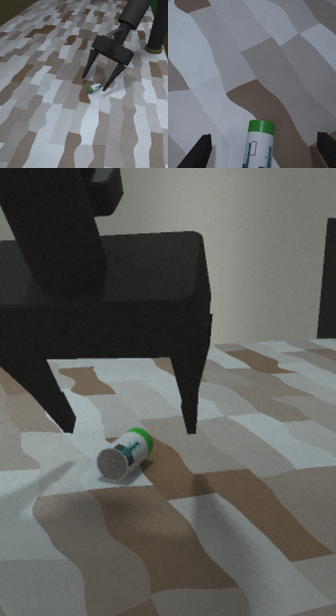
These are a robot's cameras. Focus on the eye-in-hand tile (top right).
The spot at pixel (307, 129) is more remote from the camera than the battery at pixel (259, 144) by 3.5 cm.
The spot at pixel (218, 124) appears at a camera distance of 19.0 cm.
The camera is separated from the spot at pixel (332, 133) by 19.6 cm.
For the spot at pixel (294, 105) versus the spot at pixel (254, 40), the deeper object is the spot at pixel (254, 40).
